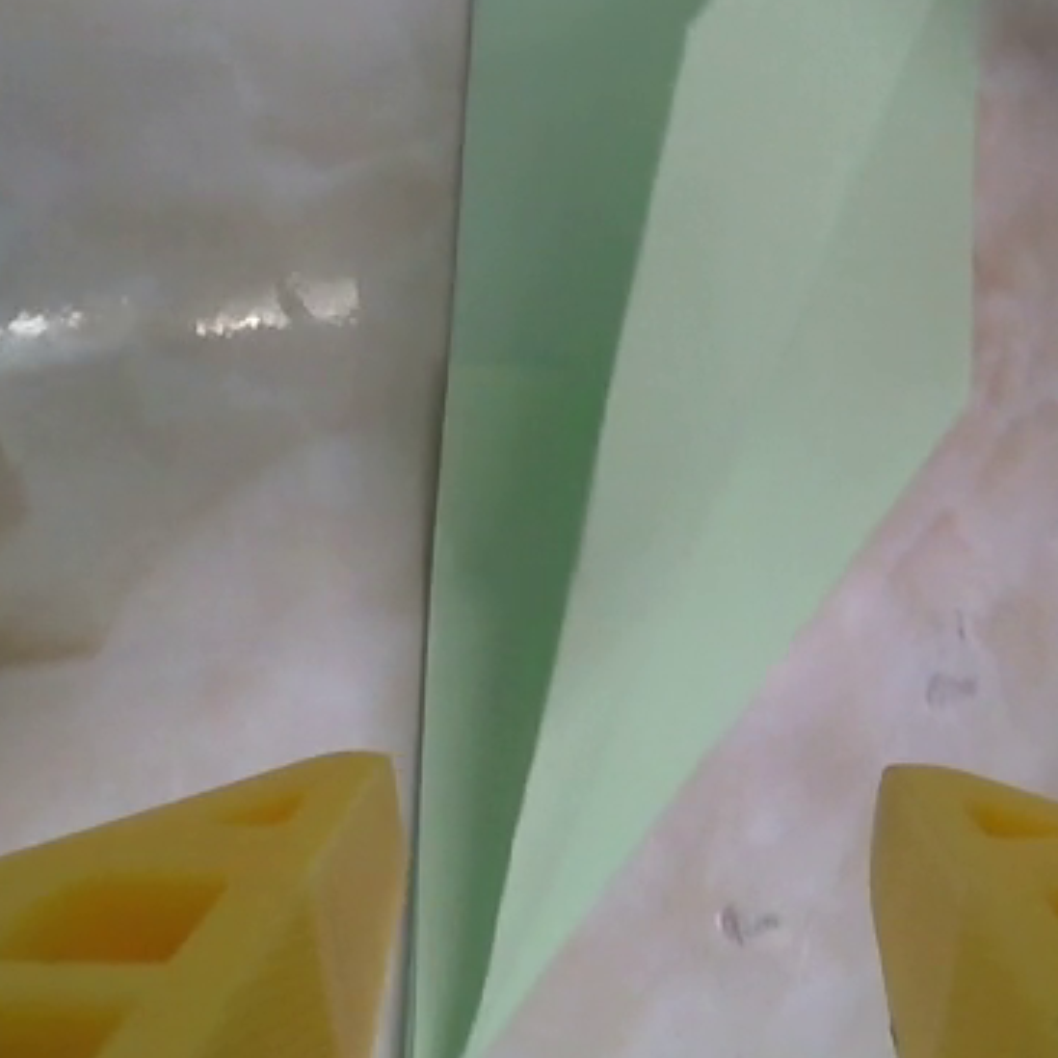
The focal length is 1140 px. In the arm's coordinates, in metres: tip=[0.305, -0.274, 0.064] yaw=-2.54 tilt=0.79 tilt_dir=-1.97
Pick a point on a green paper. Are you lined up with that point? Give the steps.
Green paper: at (712, 316)
Spot straight below the gripper: (371, 676)
Error right in the image ≈ 0.050 m
Error up in the image ≈ 0.042 m
Image right, in the arm's axes = (cos(yaw), sin(yaw)) = (cos(-2.54), sin(-2.54)) = (-0.824, -0.566)
Image up, in the arm's axes = (-sin(yaw), cos(yaw)) = (0.566, -0.824)
Move = error right · image right + error up · image up = 0.050 · (-0.824, -0.566) + 0.042 · (0.566, -0.824) = (-0.017, -0.063) m
Goal = tip + move = (0.305, -0.274) + (-0.017, -0.063) = (0.288, -0.337) m
Distance to move = √((-0.017)² + (-0.063)²) = 0.065 m
Lined up (within 0.02 m)? 0.065 ≥ 0.02, so no
